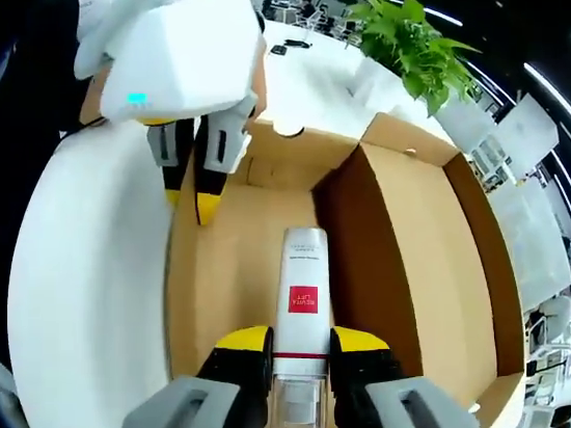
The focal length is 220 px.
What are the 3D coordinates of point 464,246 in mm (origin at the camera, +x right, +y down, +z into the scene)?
(198, 32, 181)

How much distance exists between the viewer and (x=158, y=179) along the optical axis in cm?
22.6

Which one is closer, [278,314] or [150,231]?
[278,314]

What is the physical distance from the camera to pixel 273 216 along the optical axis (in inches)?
9.55

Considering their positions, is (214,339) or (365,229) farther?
(365,229)

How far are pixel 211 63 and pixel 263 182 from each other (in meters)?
0.19

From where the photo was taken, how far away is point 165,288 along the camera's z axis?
0.17m

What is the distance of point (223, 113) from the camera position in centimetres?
13.2

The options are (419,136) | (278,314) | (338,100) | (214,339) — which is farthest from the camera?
(338,100)

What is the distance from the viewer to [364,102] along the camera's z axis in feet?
1.63

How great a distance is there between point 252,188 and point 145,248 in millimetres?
138

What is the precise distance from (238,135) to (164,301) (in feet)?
0.51

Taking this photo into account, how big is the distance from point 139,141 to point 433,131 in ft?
2.96

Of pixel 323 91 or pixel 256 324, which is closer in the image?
pixel 256 324

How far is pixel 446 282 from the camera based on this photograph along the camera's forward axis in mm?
149

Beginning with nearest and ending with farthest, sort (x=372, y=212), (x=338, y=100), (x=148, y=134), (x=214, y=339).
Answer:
1. (x=148, y=134)
2. (x=214, y=339)
3. (x=372, y=212)
4. (x=338, y=100)

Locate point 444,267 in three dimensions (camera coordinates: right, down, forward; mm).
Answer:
(145, 46, 156)

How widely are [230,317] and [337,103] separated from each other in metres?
0.49

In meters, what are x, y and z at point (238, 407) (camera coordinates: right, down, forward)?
(-0.015, 0.058, 0.046)

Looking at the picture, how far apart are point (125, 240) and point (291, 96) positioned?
39.9 centimetres

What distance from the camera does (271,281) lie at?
0.666 ft

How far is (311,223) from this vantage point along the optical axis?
25.2 cm

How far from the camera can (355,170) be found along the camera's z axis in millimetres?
216
